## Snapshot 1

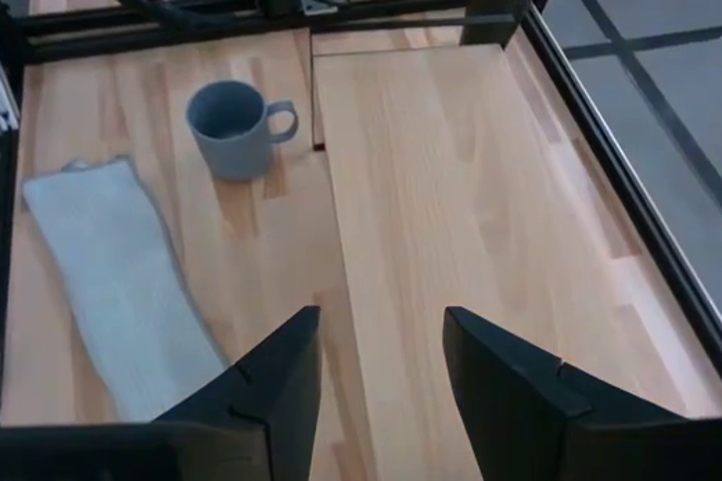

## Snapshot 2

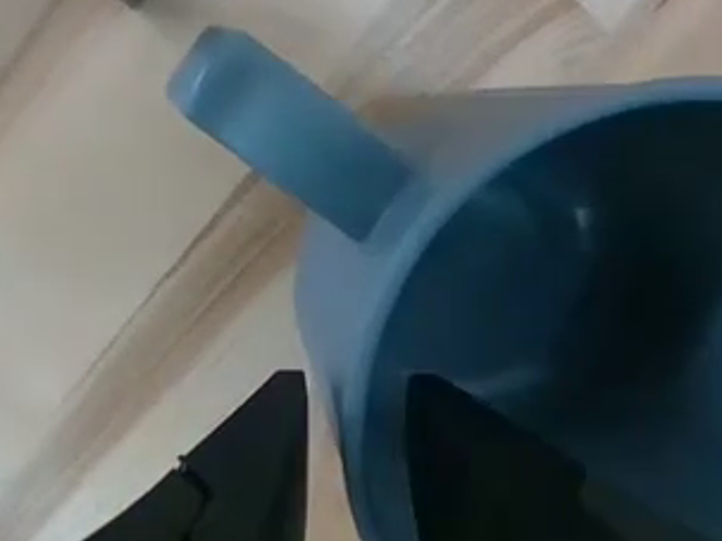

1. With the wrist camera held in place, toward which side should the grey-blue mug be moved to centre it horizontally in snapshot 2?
left
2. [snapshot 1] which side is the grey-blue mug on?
left
